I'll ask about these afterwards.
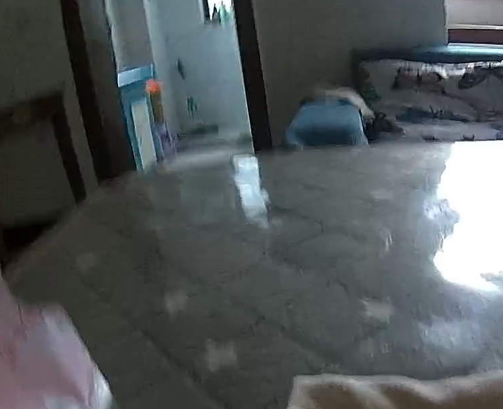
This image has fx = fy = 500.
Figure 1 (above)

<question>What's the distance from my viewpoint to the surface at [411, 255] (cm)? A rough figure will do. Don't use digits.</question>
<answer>thirty-one centimetres</answer>
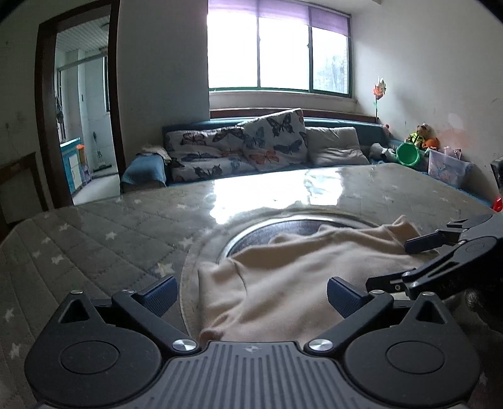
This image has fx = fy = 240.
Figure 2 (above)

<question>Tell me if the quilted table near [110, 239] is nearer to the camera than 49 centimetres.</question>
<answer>yes</answer>
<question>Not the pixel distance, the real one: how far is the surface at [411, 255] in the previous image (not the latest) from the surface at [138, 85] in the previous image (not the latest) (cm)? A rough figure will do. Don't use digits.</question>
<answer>three hundred twelve centimetres</answer>
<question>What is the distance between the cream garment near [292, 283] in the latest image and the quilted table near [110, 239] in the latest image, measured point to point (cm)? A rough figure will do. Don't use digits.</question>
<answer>twenty-eight centimetres</answer>
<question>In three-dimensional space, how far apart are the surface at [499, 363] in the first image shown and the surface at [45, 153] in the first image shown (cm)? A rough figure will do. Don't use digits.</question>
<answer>two hundred forty centimetres</answer>
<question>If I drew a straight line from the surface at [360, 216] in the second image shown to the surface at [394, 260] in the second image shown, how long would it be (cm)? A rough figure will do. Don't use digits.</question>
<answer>fourteen centimetres</answer>
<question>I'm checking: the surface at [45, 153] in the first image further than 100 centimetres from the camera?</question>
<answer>yes</answer>
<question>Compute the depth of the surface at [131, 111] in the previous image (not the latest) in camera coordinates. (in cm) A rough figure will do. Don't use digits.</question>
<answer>three hundred twelve centimetres</answer>
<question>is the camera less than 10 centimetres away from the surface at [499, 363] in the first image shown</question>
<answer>no</answer>
